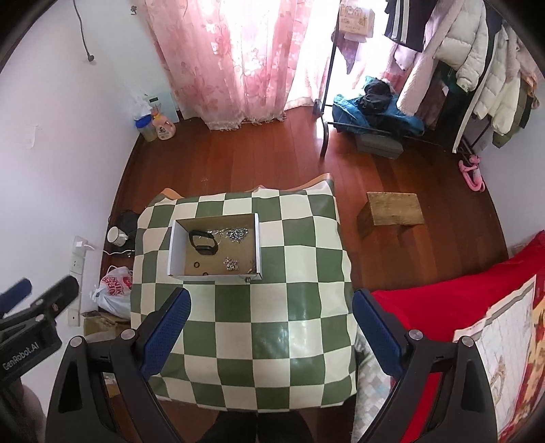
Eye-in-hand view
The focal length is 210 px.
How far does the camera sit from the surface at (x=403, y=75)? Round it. 88 centimetres
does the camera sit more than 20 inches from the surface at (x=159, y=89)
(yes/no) yes
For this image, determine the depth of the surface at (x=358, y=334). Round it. 43 centimetres
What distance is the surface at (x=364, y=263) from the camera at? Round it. 92 centimetres
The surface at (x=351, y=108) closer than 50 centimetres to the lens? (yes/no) no
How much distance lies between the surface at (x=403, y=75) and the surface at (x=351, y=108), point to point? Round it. 53 centimetres
